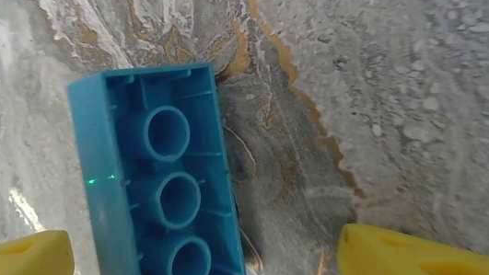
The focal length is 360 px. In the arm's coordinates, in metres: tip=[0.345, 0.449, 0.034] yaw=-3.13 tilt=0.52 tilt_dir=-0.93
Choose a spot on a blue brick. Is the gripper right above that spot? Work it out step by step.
Blue brick: pixel (151, 236)
Where the gripper would land: (205, 243)
Offset right in the image ≈ -0.008 m
Offset up in the image ≈ 0.006 m
Image right, in the arm's axes = (cos(yaw), sin(yaw)) = (cos(-3.13), sin(-3.13)) = (-1.000, -0.012)
Image up, in the arm's axes = (-sin(yaw), cos(yaw)) = (0.012, -1.000)
Move = offset right × image right + offset up × image up = -0.008 × (-1.000, -0.012) + 0.006 × (0.012, -1.000) = (0.008, -0.006) m
Target = tip + move = (0.345, 0.449) + (0.008, -0.006) = (0.353, 0.443) m
Length of the move = √(0.008² + (-0.006)²) = 0.010 m
Lined up (within 0.02 m)? 0.010 < 0.02, so yes
